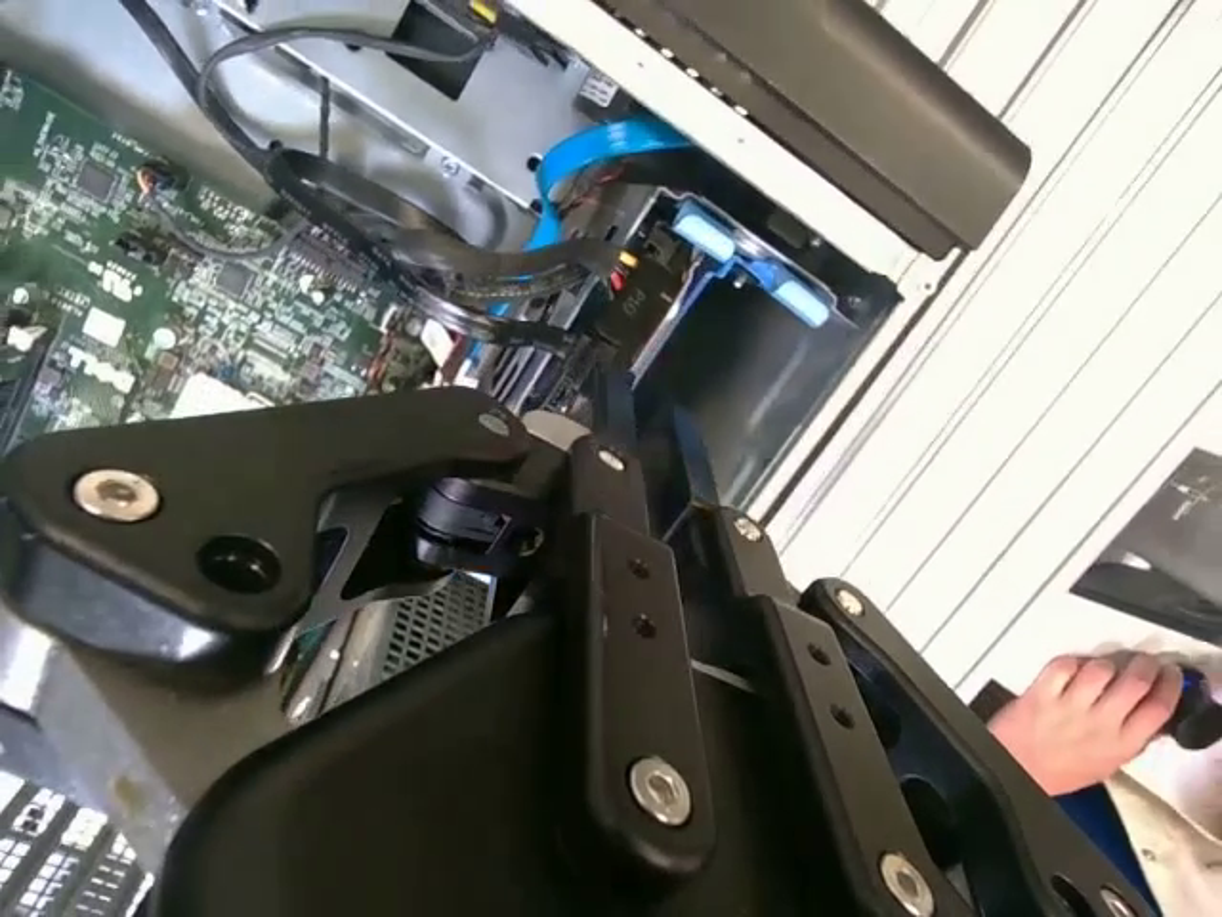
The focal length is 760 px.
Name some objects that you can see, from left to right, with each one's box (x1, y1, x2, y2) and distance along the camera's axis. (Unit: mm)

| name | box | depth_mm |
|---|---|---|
| green circuit board | [0, 65, 430, 447] | 309 |
| blue flat cable | [489, 118, 689, 315] | 183 |
| blue drive bracket | [672, 201, 836, 329] | 198 |

